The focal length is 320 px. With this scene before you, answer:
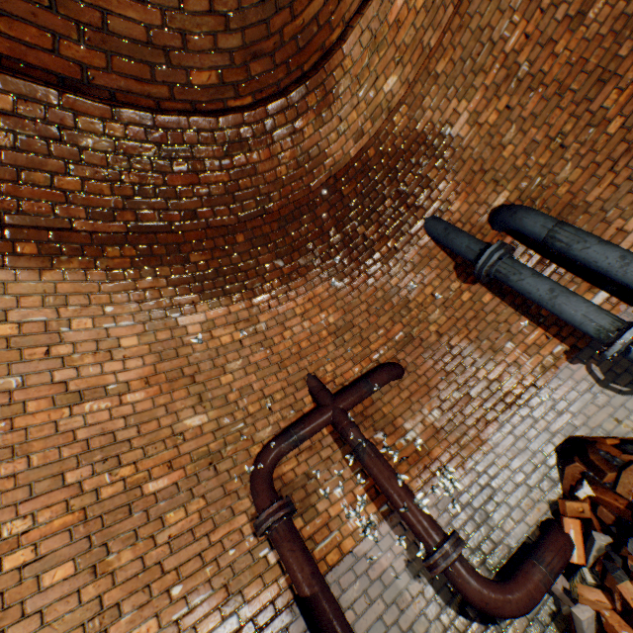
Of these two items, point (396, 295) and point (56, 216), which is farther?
point (396, 295)

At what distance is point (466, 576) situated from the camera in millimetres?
2393

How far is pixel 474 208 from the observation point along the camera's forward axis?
12.5 ft

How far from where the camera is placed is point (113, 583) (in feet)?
7.02

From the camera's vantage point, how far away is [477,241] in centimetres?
346

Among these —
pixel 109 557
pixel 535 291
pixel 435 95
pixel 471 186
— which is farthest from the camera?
pixel 471 186

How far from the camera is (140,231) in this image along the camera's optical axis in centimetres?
240

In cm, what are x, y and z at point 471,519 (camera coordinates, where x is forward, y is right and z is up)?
(302, 147, -194)

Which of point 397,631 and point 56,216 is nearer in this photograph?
point 56,216

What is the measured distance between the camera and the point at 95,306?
247 centimetres

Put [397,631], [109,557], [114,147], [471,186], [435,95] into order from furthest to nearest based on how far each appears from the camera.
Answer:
[471,186]
[435,95]
[397,631]
[109,557]
[114,147]

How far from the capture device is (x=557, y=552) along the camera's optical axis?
2.47 m

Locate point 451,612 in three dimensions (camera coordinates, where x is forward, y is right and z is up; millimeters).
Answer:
(2580, 1101, -2415)

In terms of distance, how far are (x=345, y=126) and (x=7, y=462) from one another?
3.64 m

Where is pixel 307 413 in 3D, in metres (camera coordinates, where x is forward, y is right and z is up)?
(3.44, -0.10, -1.06)

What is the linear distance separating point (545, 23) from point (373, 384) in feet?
13.1

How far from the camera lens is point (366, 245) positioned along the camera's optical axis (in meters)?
3.76

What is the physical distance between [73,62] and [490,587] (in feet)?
14.2

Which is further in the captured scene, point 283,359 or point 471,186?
point 471,186

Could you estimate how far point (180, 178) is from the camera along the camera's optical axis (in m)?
2.33

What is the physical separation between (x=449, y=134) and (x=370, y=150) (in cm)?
96

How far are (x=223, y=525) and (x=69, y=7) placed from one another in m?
3.46

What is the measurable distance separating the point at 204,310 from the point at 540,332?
3.67 m
